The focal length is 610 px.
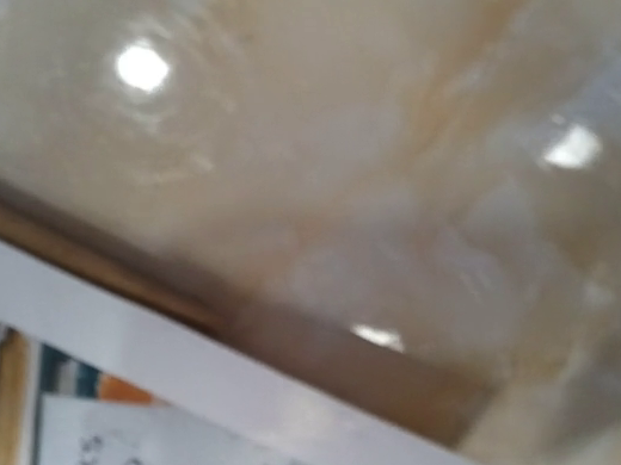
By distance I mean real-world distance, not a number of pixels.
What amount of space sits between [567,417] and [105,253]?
0.276 ft

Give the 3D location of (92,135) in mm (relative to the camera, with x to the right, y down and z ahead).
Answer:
(-33, -15, 88)

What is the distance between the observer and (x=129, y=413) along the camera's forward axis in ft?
0.343

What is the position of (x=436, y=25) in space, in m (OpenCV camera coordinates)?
(0.017, -0.027, 0.077)

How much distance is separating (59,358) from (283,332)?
0.040 metres

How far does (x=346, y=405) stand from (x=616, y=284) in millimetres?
48

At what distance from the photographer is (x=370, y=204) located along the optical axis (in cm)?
8.8

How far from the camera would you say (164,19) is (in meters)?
0.080

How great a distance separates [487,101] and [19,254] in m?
0.076

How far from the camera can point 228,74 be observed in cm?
8.2

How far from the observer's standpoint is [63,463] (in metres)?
0.113

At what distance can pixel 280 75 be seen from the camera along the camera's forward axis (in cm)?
8.2

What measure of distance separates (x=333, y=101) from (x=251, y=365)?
0.143 feet

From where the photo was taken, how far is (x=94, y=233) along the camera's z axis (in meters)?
0.094

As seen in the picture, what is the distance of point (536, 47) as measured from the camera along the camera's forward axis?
0.253 ft

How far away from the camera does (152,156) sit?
0.088 meters

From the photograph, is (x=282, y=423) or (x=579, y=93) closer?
(x=579, y=93)

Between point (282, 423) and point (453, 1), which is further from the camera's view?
point (282, 423)

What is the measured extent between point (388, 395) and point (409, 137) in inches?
1.76

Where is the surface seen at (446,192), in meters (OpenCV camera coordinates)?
(0.019, -0.006, 0.087)
